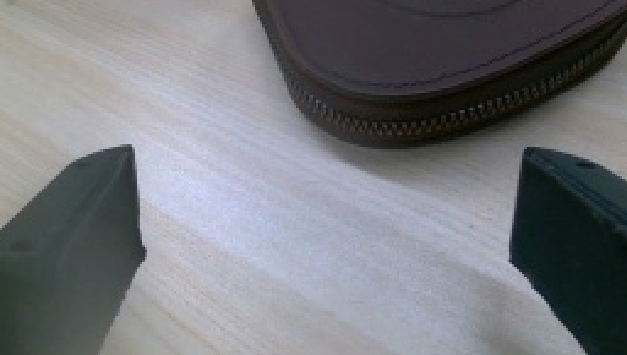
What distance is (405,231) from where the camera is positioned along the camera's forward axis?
0.14 m

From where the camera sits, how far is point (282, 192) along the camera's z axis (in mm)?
155

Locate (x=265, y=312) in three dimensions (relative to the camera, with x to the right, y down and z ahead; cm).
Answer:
(-1.3, 3.5, 14.0)

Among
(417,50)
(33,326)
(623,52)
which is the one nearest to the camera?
(33,326)

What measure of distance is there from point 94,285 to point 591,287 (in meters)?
0.07

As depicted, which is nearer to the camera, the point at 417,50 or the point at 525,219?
the point at 525,219

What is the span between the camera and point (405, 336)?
0.434 feet

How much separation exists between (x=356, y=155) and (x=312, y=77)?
0.03 metres

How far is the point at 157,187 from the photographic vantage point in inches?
6.41

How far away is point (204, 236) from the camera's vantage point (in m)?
0.15

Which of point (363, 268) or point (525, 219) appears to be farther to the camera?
point (363, 268)

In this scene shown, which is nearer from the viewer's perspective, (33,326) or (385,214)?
(33,326)

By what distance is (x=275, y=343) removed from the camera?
136mm

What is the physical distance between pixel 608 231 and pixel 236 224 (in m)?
0.10

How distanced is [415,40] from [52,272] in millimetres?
104

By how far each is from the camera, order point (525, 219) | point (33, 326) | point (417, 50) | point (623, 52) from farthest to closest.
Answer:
1. point (623, 52)
2. point (417, 50)
3. point (525, 219)
4. point (33, 326)

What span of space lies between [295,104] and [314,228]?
43 mm

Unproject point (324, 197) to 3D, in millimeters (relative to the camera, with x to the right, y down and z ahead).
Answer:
(3, 5, 152)

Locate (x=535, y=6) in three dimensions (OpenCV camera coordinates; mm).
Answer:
(56, -43, 136)

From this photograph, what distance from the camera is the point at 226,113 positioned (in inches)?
6.74

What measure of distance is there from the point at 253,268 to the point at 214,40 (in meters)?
0.09

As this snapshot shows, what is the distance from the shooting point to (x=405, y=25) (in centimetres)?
13.9

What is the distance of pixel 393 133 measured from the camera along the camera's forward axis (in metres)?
0.14
